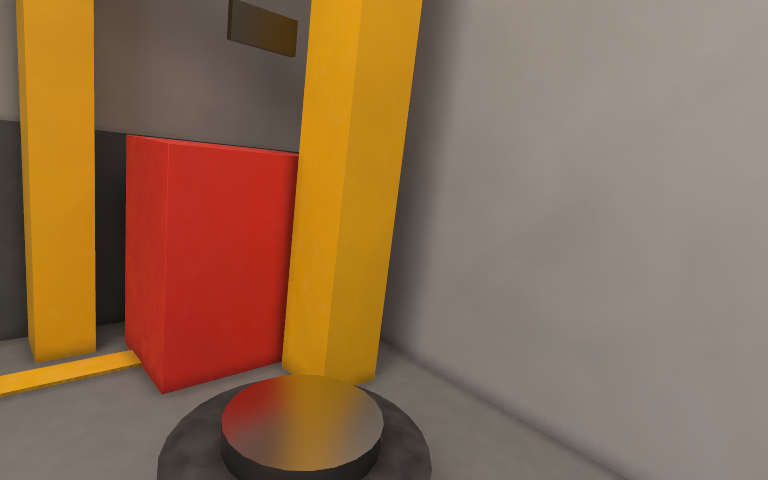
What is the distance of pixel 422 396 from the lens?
42.99 inches

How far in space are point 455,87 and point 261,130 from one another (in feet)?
2.249

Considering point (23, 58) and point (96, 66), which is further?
point (96, 66)

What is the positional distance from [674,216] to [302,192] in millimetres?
772

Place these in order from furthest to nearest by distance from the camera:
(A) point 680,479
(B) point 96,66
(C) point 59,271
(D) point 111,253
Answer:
(D) point 111,253
(B) point 96,66
(C) point 59,271
(A) point 680,479

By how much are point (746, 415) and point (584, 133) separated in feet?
1.907

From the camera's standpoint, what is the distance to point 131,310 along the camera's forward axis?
3.644 ft

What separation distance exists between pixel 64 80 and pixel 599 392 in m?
1.327

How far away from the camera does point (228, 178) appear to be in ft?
3.157

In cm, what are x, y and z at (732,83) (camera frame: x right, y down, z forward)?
(58.6, -26.3, 73.3)

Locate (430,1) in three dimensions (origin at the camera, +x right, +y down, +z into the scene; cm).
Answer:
(12.6, -64.6, 118.1)

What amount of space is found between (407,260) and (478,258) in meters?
0.247

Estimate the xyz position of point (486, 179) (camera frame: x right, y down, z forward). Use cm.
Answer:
(25.4, -15.0, 108.2)

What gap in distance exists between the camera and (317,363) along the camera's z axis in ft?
3.395

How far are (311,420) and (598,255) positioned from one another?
65.2 cm

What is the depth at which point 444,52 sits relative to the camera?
3.792ft

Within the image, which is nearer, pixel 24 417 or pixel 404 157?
pixel 24 417

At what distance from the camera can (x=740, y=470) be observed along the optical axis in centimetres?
75.0

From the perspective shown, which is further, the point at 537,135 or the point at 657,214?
the point at 537,135

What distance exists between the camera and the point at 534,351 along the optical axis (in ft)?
3.322

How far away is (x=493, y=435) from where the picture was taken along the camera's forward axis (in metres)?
0.969

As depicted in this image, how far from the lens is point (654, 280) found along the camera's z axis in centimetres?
83.0

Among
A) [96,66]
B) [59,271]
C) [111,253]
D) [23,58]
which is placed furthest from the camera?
[111,253]
